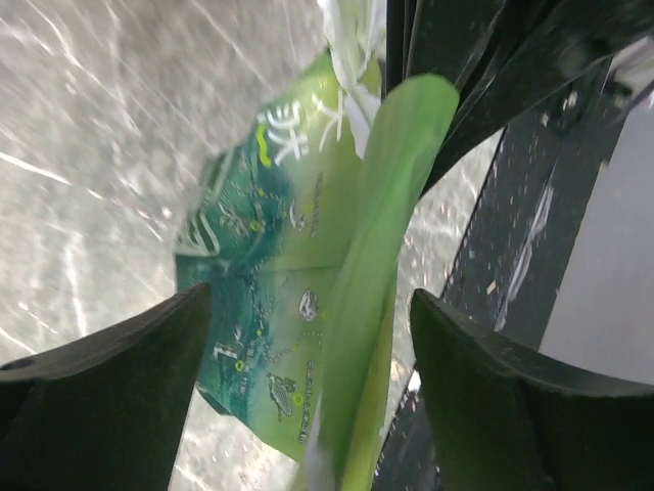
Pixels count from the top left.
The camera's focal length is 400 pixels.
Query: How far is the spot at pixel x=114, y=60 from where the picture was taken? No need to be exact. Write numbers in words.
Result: Thirty-two centimetres.
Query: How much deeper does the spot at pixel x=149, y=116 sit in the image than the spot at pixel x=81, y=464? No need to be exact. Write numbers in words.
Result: Twenty-five centimetres.
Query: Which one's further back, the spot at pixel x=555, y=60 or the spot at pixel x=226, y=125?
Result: The spot at pixel x=226, y=125.
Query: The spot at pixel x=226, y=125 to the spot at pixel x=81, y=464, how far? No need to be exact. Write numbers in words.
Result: Thirty-one centimetres.
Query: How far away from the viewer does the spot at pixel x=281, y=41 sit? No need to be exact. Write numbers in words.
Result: Thirty-five centimetres.
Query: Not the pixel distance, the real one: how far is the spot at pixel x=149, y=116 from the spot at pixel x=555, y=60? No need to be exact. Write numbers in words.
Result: Thirty-two centimetres.
